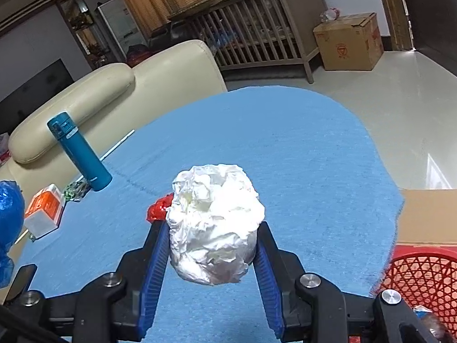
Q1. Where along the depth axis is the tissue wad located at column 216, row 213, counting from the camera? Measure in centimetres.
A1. 10.9 centimetres, roughly.

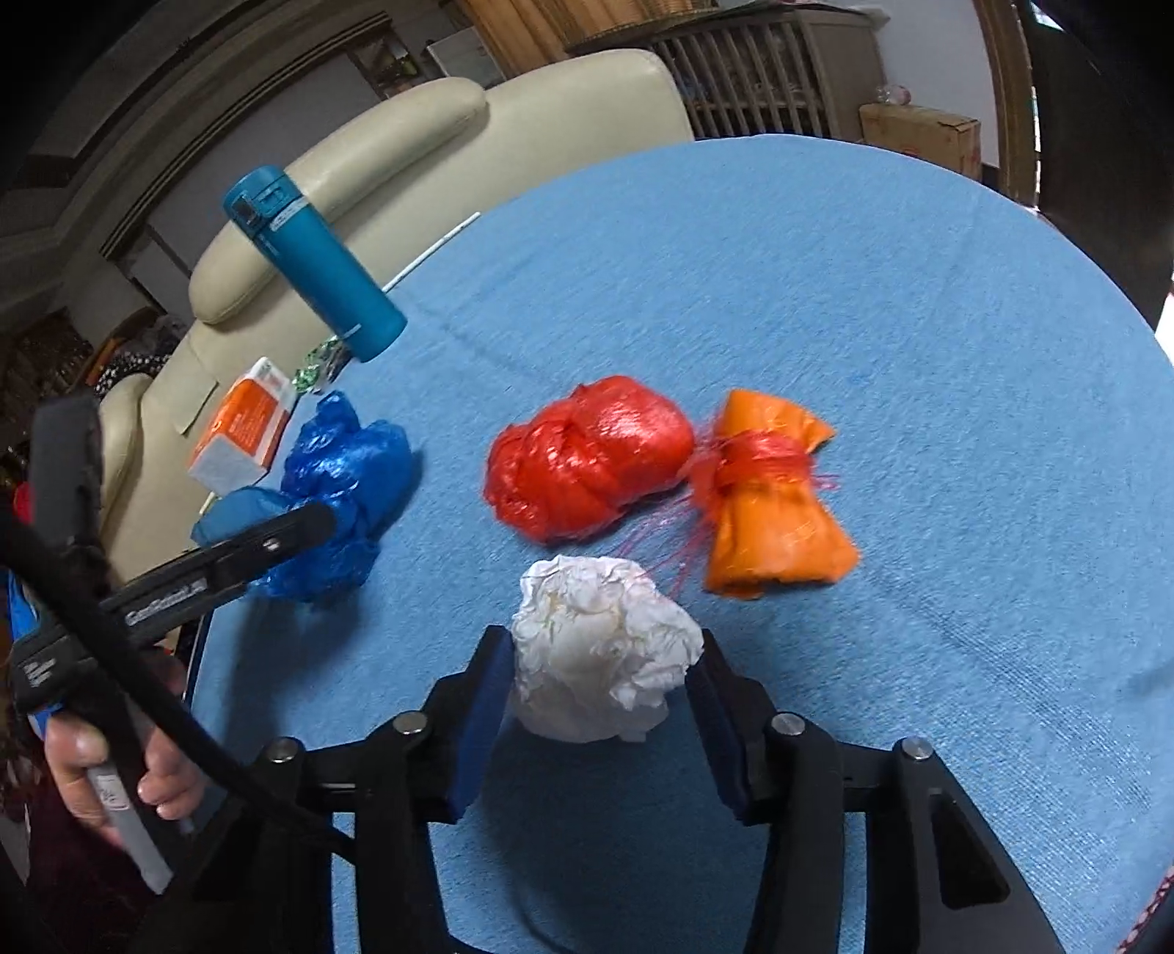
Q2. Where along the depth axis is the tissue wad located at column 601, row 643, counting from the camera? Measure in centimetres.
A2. 10.3 centimetres, roughly.

